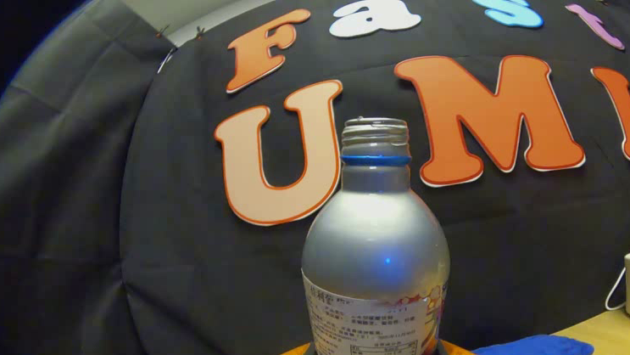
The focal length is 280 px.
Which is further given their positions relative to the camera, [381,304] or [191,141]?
[191,141]

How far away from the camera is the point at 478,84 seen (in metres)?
0.385

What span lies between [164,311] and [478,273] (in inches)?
23.58

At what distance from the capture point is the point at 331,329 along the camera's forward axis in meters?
0.086

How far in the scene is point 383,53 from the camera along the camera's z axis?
18.67 inches

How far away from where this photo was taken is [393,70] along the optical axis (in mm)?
449

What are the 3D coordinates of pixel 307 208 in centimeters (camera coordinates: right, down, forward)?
(-1.2, 5.4, 41.9)

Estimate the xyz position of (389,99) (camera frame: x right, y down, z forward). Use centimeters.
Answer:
(11.8, -15.3, 43.0)

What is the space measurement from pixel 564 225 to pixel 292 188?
1.513ft

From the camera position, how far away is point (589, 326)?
0.214 meters

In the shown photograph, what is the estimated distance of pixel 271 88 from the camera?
21.04 inches

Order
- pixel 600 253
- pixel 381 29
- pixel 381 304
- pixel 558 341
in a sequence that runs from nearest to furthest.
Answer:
pixel 381 304
pixel 558 341
pixel 600 253
pixel 381 29

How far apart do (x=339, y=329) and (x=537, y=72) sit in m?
0.577

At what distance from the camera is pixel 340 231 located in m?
0.085

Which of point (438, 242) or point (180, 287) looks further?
point (180, 287)

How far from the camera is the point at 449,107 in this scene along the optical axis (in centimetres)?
38.8

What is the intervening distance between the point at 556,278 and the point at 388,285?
0.446m
